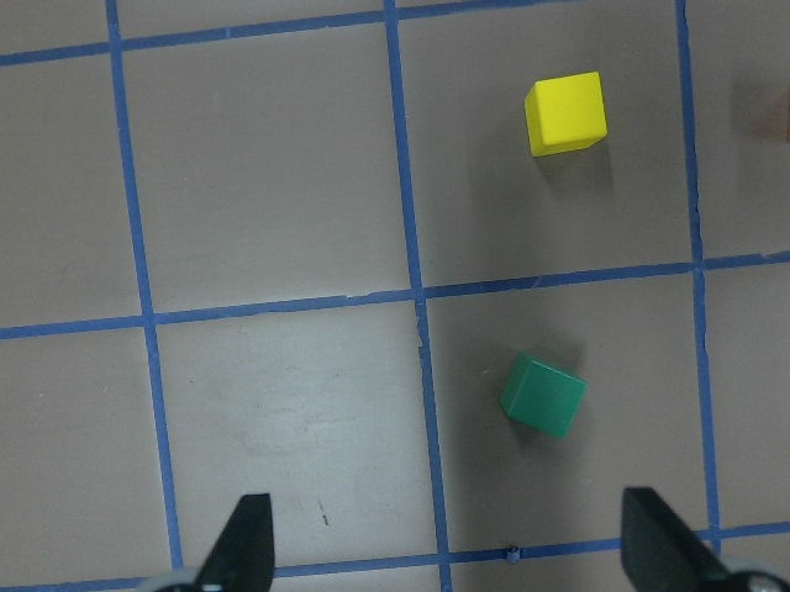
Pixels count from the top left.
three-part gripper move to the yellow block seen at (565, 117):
right 4.5 inches / up 6.5 inches / forward 12.0 inches
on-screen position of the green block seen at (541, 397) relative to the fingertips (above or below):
above
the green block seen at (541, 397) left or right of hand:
right
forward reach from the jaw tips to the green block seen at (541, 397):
11.6 inches
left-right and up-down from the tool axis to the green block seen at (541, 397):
right 3.9 inches / down 2.2 inches
